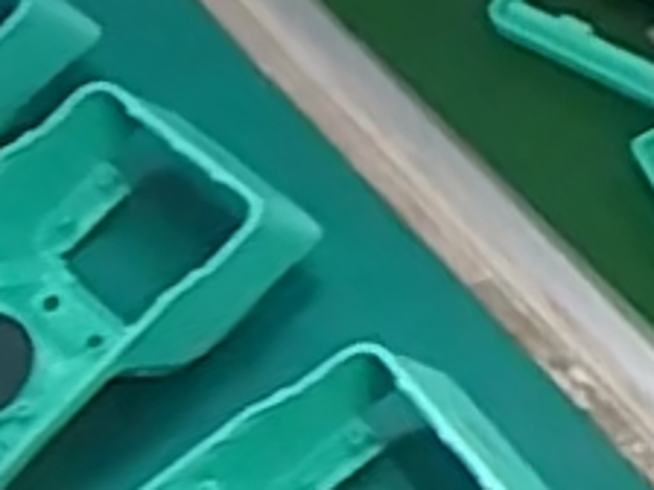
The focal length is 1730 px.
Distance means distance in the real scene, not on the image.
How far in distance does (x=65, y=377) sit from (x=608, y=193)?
215 mm

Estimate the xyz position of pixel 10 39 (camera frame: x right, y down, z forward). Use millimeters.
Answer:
(-109, -71, 590)

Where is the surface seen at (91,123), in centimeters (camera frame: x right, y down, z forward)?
(-7.7, -4.0, 56.7)

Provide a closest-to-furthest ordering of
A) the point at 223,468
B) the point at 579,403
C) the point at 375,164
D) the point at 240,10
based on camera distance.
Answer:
1. the point at 223,468
2. the point at 579,403
3. the point at 375,164
4. the point at 240,10

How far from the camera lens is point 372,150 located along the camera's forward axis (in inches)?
24.79

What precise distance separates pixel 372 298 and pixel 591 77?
13.3cm

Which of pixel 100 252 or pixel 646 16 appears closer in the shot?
pixel 100 252

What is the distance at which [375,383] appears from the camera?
0.518 metres

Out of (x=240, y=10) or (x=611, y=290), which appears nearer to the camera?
(x=611, y=290)

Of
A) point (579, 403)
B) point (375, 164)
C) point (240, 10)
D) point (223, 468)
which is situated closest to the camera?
point (223, 468)

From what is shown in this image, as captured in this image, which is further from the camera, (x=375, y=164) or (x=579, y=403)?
(x=375, y=164)

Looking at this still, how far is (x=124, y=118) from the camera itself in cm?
57.2

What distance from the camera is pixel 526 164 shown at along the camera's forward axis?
2.193 ft

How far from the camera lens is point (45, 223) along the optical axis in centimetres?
57.6

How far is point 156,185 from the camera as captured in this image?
604 millimetres

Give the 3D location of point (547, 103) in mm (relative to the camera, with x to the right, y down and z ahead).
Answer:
(84, -54, 664)

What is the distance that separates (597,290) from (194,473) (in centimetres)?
18.1

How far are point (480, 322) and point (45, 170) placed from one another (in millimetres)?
152

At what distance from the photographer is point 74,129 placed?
564 millimetres

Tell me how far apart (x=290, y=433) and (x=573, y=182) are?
18.1 cm

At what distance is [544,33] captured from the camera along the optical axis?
657 mm

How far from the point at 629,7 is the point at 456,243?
0.141 metres

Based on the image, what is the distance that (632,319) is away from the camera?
1.934ft
